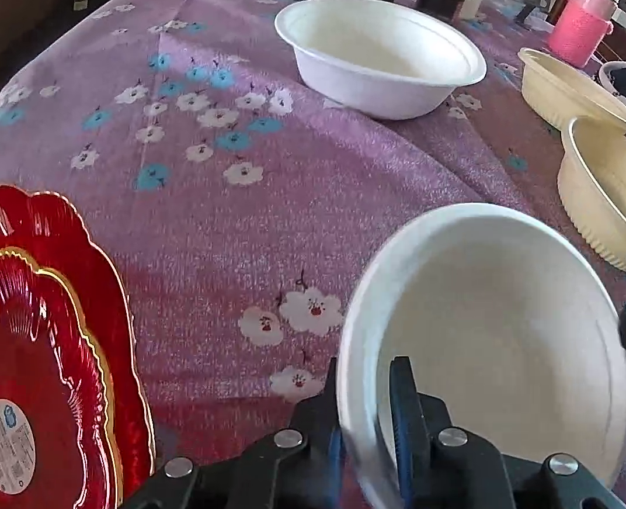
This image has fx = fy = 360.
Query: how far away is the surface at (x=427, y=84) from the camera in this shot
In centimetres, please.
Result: About 17.9 cm.
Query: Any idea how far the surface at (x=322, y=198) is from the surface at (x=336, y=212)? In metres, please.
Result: About 0.012 m.
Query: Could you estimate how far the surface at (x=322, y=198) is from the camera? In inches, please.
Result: About 7.6 in.
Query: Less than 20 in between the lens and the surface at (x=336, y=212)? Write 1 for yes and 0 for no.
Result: 1
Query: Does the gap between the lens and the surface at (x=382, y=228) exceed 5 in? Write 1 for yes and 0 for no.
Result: 1
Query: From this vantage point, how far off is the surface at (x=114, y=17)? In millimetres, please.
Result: About 324 mm.
